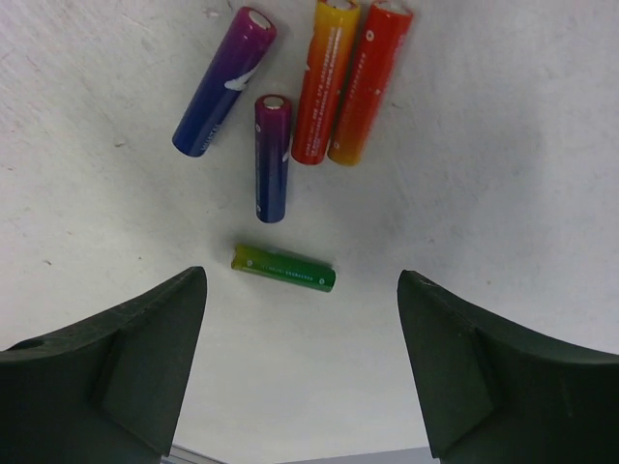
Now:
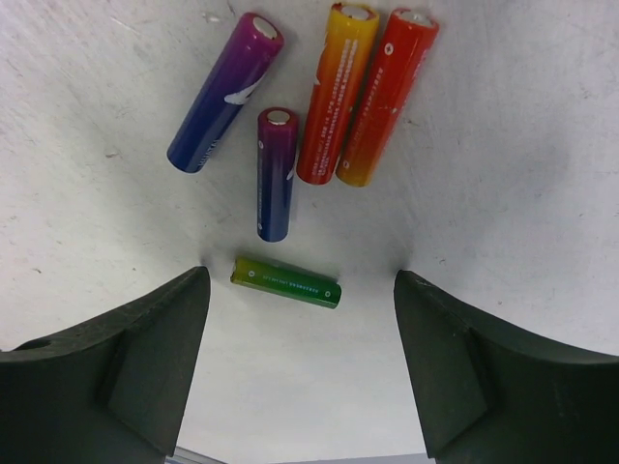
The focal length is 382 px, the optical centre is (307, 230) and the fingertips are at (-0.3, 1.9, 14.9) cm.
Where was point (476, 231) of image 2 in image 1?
[461, 210]
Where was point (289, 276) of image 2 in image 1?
[285, 263]
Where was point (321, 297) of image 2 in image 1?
[316, 283]
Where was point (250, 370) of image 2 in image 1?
[251, 361]
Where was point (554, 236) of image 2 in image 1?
[534, 212]
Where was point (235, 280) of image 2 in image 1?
[235, 266]
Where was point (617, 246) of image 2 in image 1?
[594, 222]
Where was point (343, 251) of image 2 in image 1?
[338, 233]
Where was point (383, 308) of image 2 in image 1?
[378, 292]
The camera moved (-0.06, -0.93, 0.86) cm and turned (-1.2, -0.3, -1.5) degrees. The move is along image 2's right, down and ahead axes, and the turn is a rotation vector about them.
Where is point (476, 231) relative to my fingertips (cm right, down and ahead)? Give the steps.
Same point in image 1: (461, 210)
Lens distortion: small
Corrected for the turn = (461, 210) rotated by (1.2, 0.3, 1.5) degrees = (464, 206)
Disparity in y = 206 - 231 = -25 px
Pixels from centre = 206 - 230 = -24 px
Depth = (focal length · move down - pixels from centre · move ahead) / disparity = (382 · (-0.93) - (-24) · 0.86) / (-25) = (-355.26 - (-20.64)) / (-25) = -334.62 / (-25) = 13.4 cm
Right of the camera = (x - centre x) · depth / focal length = (476 - 307) · 13.4 / 382 = 5.9 cm
Down from the camera = (y - centre y) · depth / focal length = (231 - 230) · 13.4 / 382 = 0.0 cm
From the fingertips = (right, down, depth) - fingertips = (5.9, 0.0, 13.4) - (-0.3, 1.9, 14.9) = (6.2, -1.9, -1.5) cm
If I closed now, would that point be between the fingertips? no
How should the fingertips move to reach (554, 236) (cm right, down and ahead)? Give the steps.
Same point in image 1: (534, 212)
Lens distortion: small
Corrected for the turn = (534, 212) rotated by (1.2, 0.3, 1.5) degrees = (537, 210)
Disparity in y = 210 - 236 = -26 px
Pixels from centre = 210 - 230 = -20 px
Depth = (focal length · move down - pixels from centre · move ahead) / disparity = (382 · (-0.93) - (-20) · 0.86) / (-26) = (-355.26 - (-17.2)) / (-26) = -338.06 / (-26) = 13.0 cm
Right of the camera = (x - centre x) · depth / focal length = (554 - 307) · 13.0 / 382 = 8.4 cm
Down from the camera = (y - centre y) · depth / focal length = (236 - 230) · 13.0 / 382 = 0.2 cm
From the fingertips = (right, down, depth) - fingertips = (8.4, 0.2, 13.0) - (-0.3, 1.9, 14.9) = (8.7, -1.7, -1.9) cm
If I closed now, would that point be between the fingertips? no
